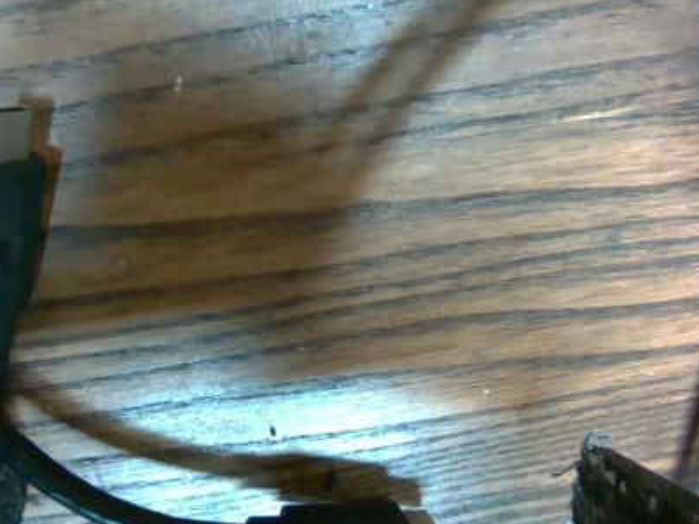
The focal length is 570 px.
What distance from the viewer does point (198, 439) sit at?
98mm

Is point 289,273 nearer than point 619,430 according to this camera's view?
Yes

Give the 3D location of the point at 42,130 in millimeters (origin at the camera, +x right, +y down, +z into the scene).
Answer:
(-45, -19, 80)

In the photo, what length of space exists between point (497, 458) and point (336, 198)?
61 mm

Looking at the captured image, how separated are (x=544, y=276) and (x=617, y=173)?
0.070 feet

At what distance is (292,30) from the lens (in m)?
0.084

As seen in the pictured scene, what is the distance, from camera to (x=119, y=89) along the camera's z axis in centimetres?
8.1

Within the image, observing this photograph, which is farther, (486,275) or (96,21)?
(486,275)

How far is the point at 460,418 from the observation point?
0.108m

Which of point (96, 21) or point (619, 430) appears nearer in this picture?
point (96, 21)

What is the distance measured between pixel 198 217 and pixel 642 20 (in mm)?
78

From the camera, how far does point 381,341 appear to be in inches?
3.97

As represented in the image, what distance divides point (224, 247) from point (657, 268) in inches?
3.10

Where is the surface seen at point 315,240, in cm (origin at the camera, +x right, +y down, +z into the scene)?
(-0.6, -0.4, 9.3)

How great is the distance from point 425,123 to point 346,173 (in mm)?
15

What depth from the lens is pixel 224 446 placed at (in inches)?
3.93

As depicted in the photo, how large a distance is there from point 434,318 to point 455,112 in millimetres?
35

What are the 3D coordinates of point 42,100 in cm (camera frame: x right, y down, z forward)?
(-4.4, -2.3, 7.9)

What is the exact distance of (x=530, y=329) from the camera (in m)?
0.106

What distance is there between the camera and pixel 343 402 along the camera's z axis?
0.102 meters

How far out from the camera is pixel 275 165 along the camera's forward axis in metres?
0.089
